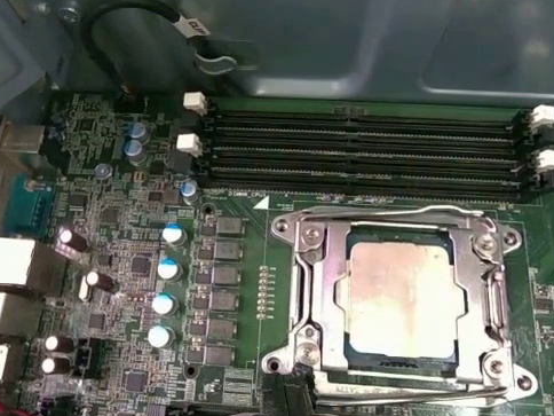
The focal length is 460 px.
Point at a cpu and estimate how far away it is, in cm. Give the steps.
Pixel: (400, 299)
Opposite edges: (338, 296), (465, 303)
Span in pixels = sqrt((465 - 338)^2 + (303 - 296)^2) = 127 px
Real span ≈ 4.9 cm
Depth = focal length * real span / span in pixels = 460 * 4.9 / 127 = 17.7 cm
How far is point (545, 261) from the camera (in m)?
0.186
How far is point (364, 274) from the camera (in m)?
0.180
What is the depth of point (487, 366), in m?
0.168
